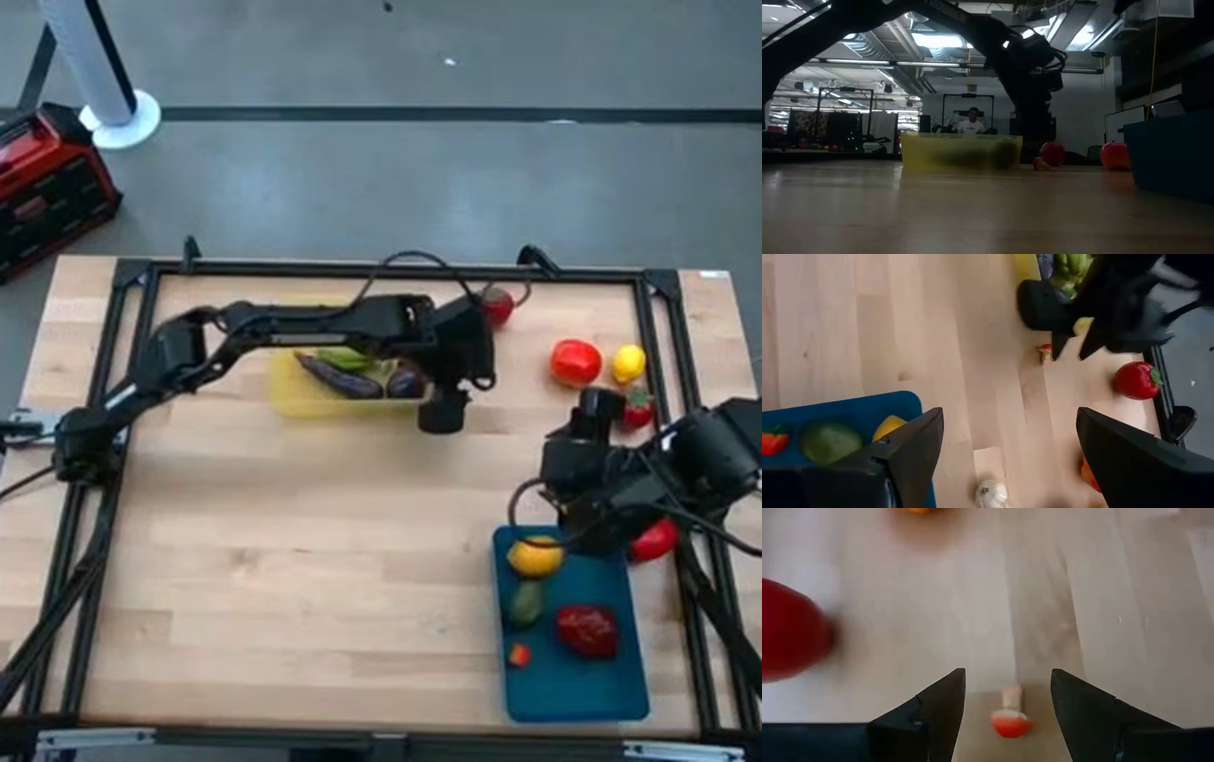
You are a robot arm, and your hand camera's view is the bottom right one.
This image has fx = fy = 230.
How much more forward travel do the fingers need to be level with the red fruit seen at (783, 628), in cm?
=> It's 3.7 cm.
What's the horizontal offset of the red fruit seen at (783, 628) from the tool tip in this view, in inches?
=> Estimate: 5.5 in left.
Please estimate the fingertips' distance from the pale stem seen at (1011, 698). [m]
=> Around 0.058 m, I'd say.
